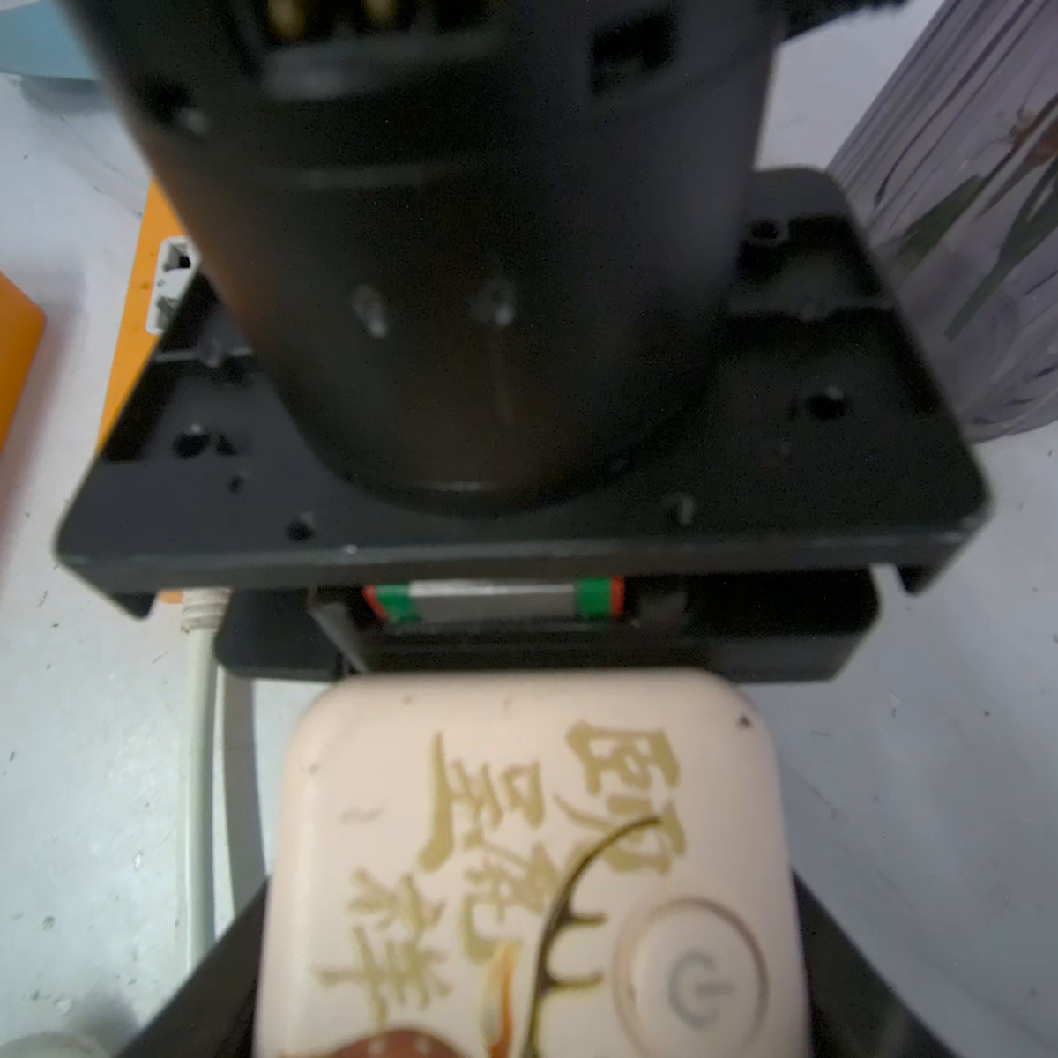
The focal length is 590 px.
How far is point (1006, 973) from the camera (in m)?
0.14
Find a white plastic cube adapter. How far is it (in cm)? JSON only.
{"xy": [532, 890], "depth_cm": 5.8}
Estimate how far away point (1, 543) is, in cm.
17.4
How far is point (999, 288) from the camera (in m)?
0.15
